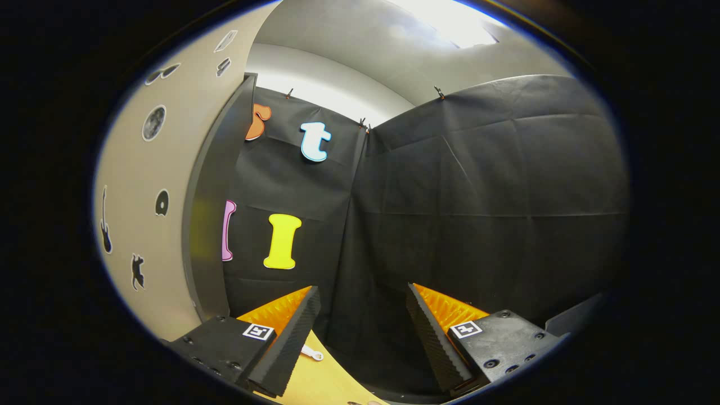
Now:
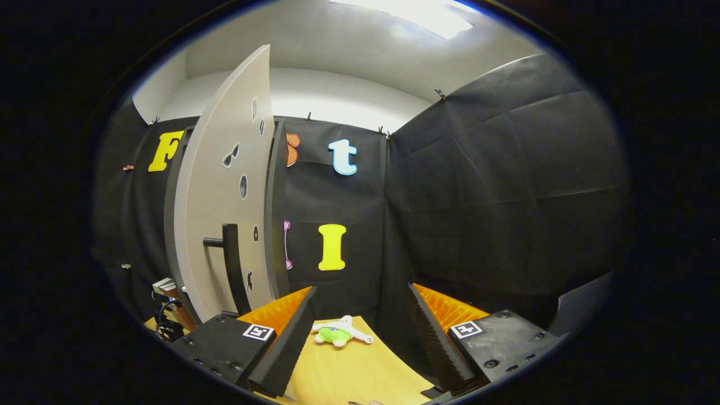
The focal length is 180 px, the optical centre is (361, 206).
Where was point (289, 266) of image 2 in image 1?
[228, 258]
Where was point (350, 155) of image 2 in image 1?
[322, 140]
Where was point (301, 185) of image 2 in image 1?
[259, 163]
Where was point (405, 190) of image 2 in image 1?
[376, 188]
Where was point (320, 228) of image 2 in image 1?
[272, 217]
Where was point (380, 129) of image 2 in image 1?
[361, 121]
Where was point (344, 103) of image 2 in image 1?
[331, 88]
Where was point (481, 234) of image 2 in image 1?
[462, 248]
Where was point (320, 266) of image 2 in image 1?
[266, 263]
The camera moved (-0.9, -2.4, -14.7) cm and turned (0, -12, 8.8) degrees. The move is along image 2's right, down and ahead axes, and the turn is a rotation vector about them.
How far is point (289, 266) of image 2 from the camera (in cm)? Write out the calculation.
In image 1: (228, 258)
Lens distortion: too large to triangulate
Depth ≈ 89.8 cm
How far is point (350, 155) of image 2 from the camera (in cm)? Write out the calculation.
In image 1: (322, 140)
Lens distortion: too large to triangulate
Depth ≈ 113.5 cm
